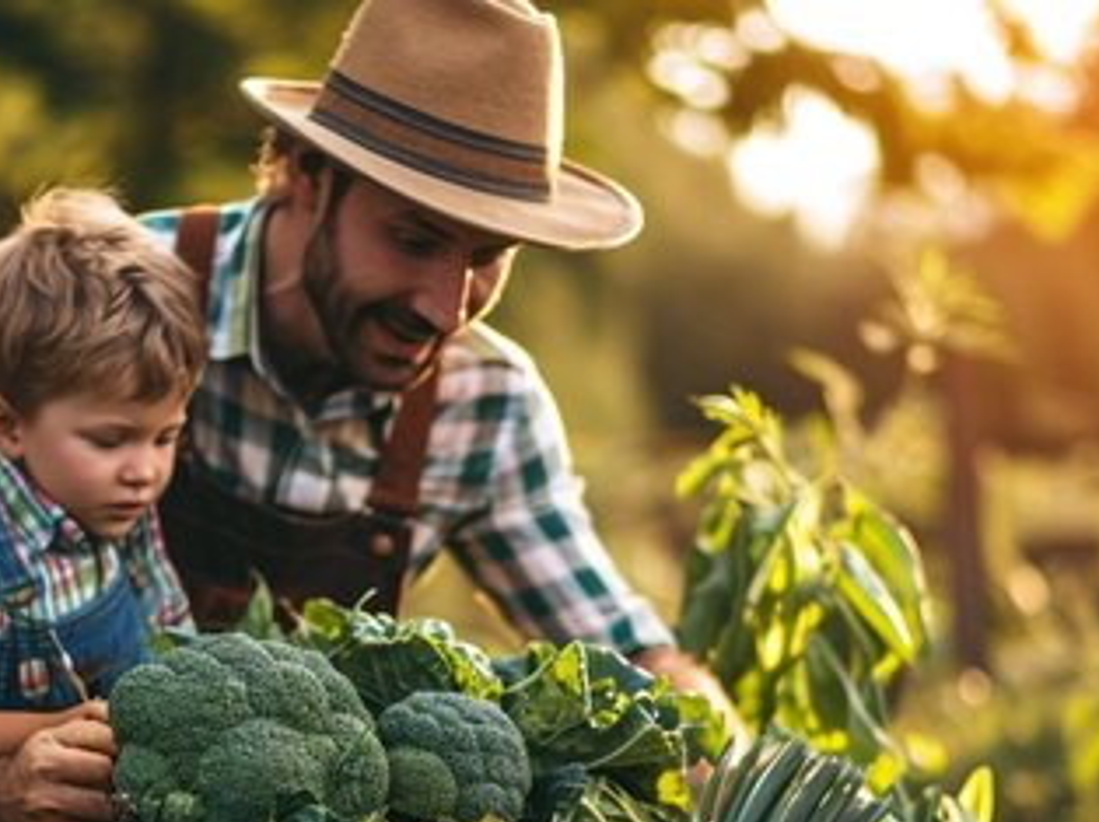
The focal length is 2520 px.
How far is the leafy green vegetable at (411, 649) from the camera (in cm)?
315.4
